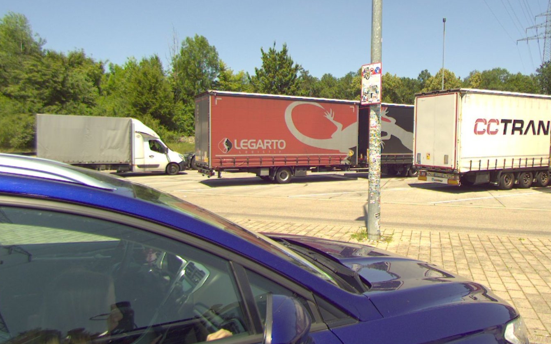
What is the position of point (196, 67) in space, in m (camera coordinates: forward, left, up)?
(40.91, 7.69, 9.95)

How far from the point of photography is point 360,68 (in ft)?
21.2

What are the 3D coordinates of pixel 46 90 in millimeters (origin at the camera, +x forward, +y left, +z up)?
(38053, 19989, 6953)

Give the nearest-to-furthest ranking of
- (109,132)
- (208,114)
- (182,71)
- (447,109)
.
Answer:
(447,109)
(208,114)
(109,132)
(182,71)

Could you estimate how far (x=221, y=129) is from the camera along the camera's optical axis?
58.8 feet

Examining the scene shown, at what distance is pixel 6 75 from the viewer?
46548 millimetres

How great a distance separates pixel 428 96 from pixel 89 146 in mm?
17295

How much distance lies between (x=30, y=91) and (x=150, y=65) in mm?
11469

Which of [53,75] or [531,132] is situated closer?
[531,132]

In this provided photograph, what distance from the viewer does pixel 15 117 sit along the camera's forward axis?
3098cm

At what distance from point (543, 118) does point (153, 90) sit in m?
31.9

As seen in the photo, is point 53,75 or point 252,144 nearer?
point 252,144

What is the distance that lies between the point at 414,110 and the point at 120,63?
38.2 metres

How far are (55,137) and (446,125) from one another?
1899 centimetres

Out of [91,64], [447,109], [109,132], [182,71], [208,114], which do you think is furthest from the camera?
[91,64]

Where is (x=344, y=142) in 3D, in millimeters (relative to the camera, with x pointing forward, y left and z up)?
(20566, -3554, 1474)

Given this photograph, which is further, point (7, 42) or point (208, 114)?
point (7, 42)

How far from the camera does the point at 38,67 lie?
128ft

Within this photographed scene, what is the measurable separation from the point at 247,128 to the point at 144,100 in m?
22.9

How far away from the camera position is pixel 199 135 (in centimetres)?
1870

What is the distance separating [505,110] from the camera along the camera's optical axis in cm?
1613

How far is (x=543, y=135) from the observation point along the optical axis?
17358 millimetres

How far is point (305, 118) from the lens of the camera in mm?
19542
